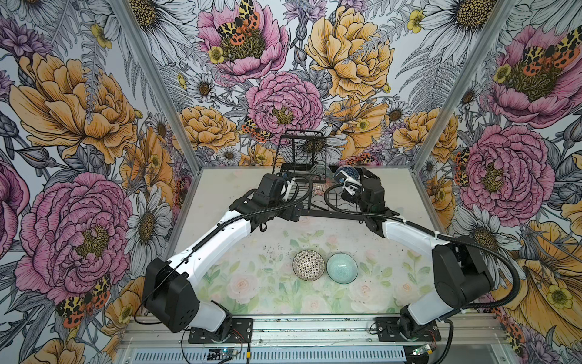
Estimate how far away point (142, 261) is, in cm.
83.9
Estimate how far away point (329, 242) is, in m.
0.960
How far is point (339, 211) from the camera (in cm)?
64.4
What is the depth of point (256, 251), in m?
0.936
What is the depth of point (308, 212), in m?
0.989
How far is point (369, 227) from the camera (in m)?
0.699
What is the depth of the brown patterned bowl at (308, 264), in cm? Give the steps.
Endpoints: (296, 253), (319, 276)
Actual size ≈ 11.8 cm
Size in the image = √((319 - 296)² + (276 - 253)²) = 33 px
Focal length ≈ 230 px
Distance = focal length × actual size / size in the image = 230 × 11.8 / 33 = 82.2 cm
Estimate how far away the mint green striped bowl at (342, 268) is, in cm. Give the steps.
Endpoints: (326, 268), (358, 268)
Actual size ≈ 11.7 cm
Size in the image = 358 - 326 = 32 px
Distance = focal length × actual size / size in the image = 230 × 11.7 / 32 = 84.1 cm
